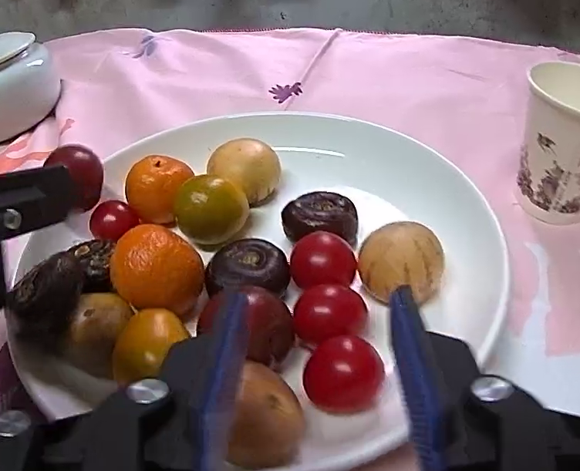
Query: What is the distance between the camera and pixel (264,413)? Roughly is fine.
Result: About 0.16 m.
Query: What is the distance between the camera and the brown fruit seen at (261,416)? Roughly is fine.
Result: About 0.16 m.
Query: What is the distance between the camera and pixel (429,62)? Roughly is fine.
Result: About 0.42 m.
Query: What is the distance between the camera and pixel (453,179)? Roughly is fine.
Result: About 0.26 m.
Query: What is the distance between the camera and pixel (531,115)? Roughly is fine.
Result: About 0.24 m.
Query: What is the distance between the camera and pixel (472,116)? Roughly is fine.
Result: About 0.35 m.
